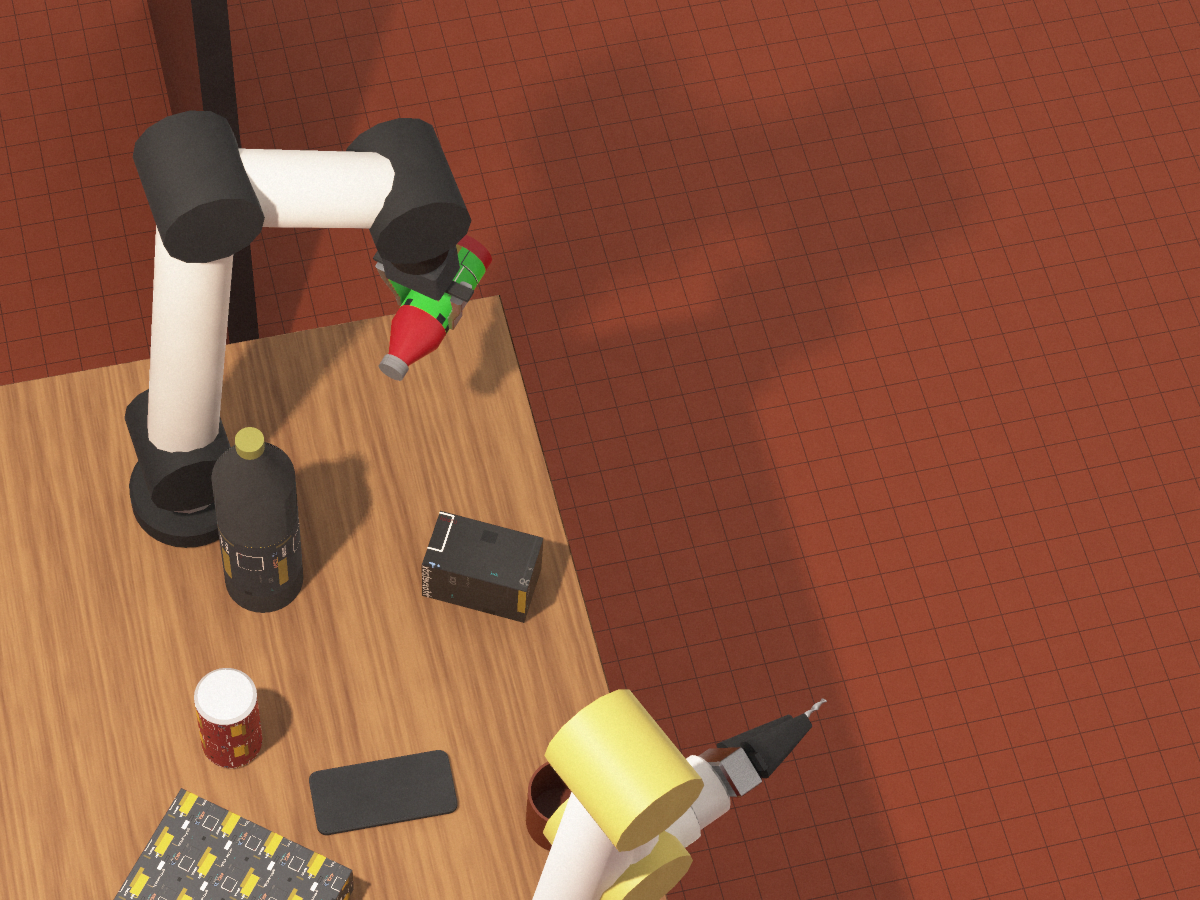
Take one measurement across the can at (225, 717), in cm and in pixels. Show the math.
Physical span ≈ 6.3 cm
Edges: (198, 721), (258, 714)
Span in the image = √((258 - 198)² + (721 - 714)²) = 60 px
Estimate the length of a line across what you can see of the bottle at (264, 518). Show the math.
Physical span ≈ 8.6 cm
Edges: (217, 523), (298, 516)
Span in the image = √((298 - 217)² + (523 - 516)²) = 81 px
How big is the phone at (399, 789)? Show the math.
Physical span ≈ 15.3 cm
Edges: (313, 804), (452, 780)
Span in the image = √((452 - 313)² + (804 - 780)²) = 141 px
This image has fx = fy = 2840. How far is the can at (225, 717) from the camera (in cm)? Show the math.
Depth = focal length · physical span / span in the image = 2840 · 6.3 / 60 = 298.2 cm
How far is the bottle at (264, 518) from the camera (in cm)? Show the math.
Depth = focal length · physical span / span in the image = 2840 · 8.6 / 81 = 301.5 cm
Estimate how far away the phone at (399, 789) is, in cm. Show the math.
Depth = focal length · physical span / span in the image = 2840 · 15.3 / 141 = 308.2 cm
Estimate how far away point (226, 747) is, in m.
3.038
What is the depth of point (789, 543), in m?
4.266
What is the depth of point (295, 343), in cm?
336.5
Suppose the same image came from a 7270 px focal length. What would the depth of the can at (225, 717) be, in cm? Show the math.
Depth = focal length · physical span / span in the image = 7270 · 6.3 / 60 = 763.4 cm
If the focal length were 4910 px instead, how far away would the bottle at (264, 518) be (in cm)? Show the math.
Depth = focal length · physical span / span in the image = 4910 · 8.6 / 81 = 521.3 cm
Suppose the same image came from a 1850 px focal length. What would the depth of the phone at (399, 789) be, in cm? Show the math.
Depth = focal length · physical span / span in the image = 1850 · 15.3 / 141 = 200.7 cm
